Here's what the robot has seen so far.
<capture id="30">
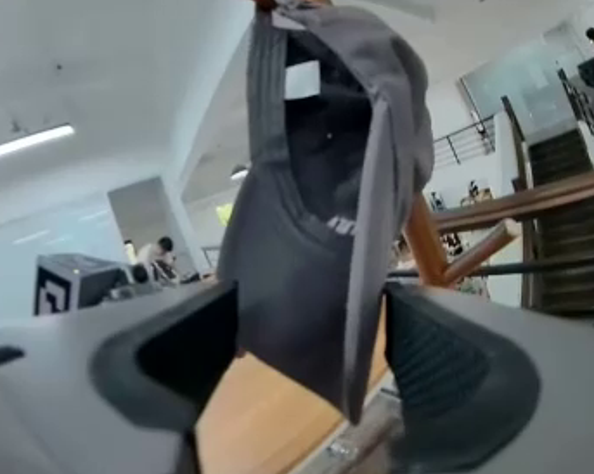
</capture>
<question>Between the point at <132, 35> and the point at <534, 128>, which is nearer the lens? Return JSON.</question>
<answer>{"answer": "point at <132, 35>"}</answer>
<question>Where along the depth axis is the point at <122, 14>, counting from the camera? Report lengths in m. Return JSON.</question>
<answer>{"answer_m": 1.76}</answer>
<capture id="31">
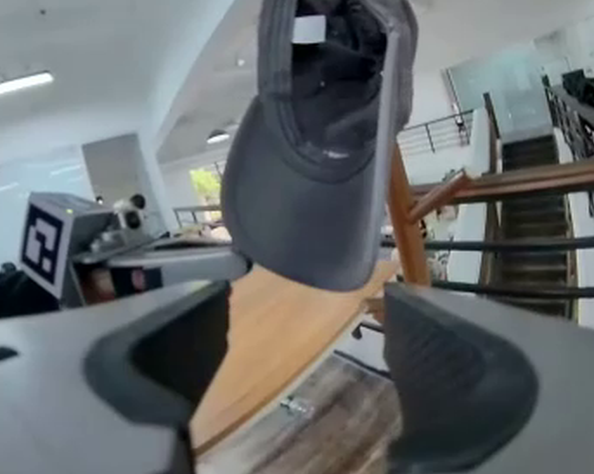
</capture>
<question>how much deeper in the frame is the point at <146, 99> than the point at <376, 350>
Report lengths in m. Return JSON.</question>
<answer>{"answer_m": 1.93}</answer>
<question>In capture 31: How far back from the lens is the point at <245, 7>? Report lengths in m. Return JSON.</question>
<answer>{"answer_m": 1.05}</answer>
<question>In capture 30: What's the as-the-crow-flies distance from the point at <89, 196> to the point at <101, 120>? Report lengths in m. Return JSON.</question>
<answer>{"answer_m": 1.15}</answer>
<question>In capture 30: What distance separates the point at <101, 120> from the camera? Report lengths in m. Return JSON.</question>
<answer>{"answer_m": 3.16}</answer>
